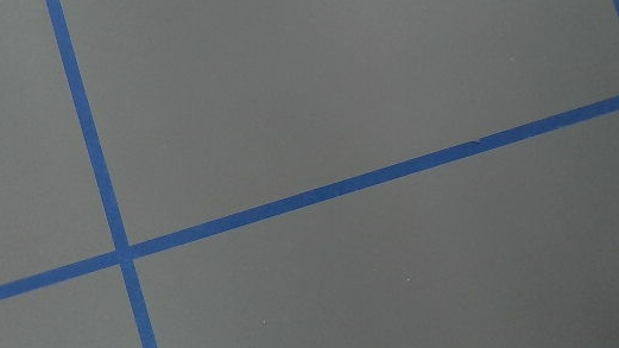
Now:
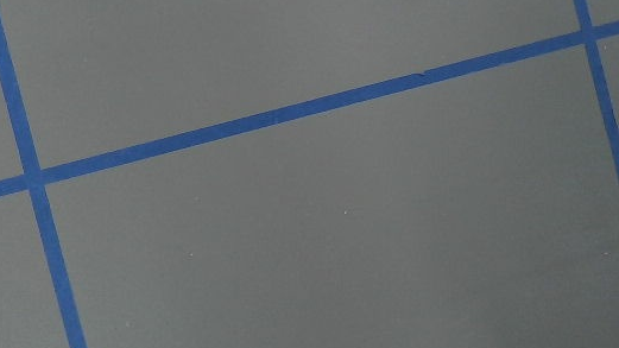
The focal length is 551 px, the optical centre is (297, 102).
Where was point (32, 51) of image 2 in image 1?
[118, 141]
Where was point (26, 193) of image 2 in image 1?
[118, 267]
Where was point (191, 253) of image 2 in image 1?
[265, 320]
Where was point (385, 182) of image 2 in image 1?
[447, 249]
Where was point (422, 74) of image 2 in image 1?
[478, 141]
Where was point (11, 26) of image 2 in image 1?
[100, 120]
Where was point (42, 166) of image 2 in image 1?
[130, 243]
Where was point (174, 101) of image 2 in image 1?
[242, 179]
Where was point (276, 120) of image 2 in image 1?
[337, 193]
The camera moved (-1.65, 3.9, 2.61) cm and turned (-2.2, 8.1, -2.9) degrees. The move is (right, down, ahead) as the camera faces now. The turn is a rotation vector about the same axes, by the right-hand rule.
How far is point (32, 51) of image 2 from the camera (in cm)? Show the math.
In image 1: (118, 141)
Lens distortion: small
Corrected for the turn = (118, 141) rotated by (2.2, -8.1, 2.9) degrees = (26, 110)
Disparity in y = 110 - 51 = 59 px
Pixels from centre = 110 - 102 = 8 px
Depth = (focal length × move down - pixels from centre × move ahead) / disparity = (551 × 3.9 - 8 × 2.61) / 59 = (2148.9 - 20.88) / 59 = 2128.02 / 59 = 36.1 cm
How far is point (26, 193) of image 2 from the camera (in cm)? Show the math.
In image 1: (118, 267)
Lens distortion: small
Corrected for the turn = (118, 267) rotated by (2.2, -8.1, 2.9) degrees = (21, 242)
Disparity in y = 242 - 193 = 49 px
Pixels from centre = 242 - 102 = 140 px
Depth = (focal length × move down - pixels from centre × move ahead) / disparity = (551 × 3.9 - 140 × 2.61) / 49 = (2148.9 - 365.4) / 49 = 1783.5 / 49 = 36.4 cm
